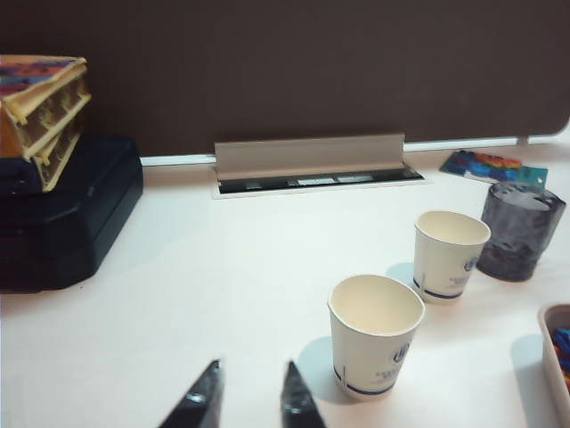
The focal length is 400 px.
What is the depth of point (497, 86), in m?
0.83
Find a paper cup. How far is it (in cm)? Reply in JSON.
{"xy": [377, 314], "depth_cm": 36.2}
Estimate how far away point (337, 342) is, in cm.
32.3
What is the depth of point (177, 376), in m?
0.36
